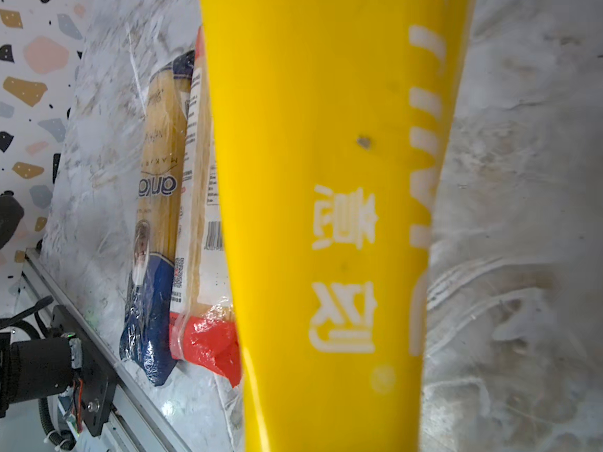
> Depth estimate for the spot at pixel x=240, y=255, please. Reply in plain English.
The distance from the camera to the spot at pixel x=240, y=255 is 2.7 in.
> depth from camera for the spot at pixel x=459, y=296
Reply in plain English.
The estimated depth of the spot at pixel x=459, y=296 from the camera is 6.9 in.
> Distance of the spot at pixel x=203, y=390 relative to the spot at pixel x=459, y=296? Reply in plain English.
A straight line from the spot at pixel x=459, y=296 to the spot at pixel x=203, y=390 would be 8.9 in long.
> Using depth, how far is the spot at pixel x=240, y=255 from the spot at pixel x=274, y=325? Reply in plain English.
The spot at pixel x=240, y=255 and the spot at pixel x=274, y=325 are 0.5 in apart.
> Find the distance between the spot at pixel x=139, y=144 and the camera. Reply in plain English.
The spot at pixel x=139, y=144 lies at roughly 16.9 in from the camera.
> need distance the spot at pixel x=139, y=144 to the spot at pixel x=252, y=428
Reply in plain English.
Taking depth into account, the spot at pixel x=139, y=144 and the spot at pixel x=252, y=428 are 16.8 in apart.
